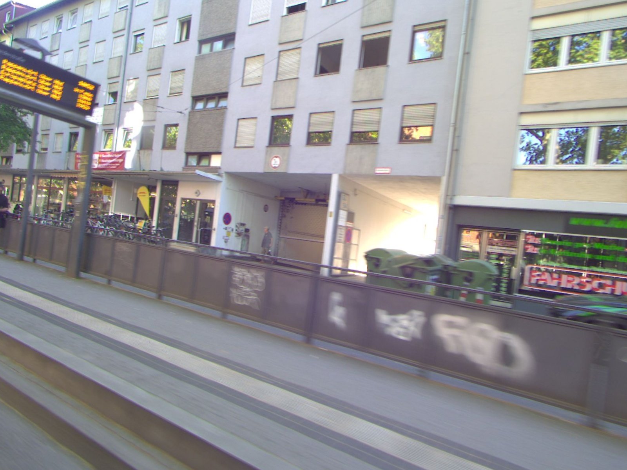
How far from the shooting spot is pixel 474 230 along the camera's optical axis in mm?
12771

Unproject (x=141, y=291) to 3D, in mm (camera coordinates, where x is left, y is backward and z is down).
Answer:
(2985, -6721, 955)

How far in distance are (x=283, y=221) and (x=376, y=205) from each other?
6417 mm

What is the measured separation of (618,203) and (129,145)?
23.1 meters

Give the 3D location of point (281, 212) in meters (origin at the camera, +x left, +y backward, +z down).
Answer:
(1.80, -22.07, -1.22)

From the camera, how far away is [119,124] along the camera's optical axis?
915 inches

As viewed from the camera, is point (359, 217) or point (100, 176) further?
point (100, 176)

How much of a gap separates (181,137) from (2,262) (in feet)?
43.7

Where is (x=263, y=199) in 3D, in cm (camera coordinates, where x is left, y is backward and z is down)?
(268, -2095, -182)

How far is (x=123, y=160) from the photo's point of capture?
20.3 metres

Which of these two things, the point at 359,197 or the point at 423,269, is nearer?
the point at 423,269

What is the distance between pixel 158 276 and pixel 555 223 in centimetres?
1069

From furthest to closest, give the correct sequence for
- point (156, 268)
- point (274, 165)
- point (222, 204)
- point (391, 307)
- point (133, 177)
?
point (133, 177)
point (222, 204)
point (274, 165)
point (156, 268)
point (391, 307)

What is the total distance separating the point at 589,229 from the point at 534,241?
136cm

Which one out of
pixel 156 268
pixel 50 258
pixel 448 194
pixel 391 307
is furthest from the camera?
pixel 448 194

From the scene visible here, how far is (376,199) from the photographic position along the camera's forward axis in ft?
60.1

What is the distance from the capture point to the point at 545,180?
11.2 m

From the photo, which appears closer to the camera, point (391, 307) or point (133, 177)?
point (391, 307)

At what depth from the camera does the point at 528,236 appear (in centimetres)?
1141

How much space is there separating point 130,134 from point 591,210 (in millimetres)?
25605

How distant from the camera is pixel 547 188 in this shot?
36.8 feet

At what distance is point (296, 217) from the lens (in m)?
23.6

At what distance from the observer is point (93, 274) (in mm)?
7164
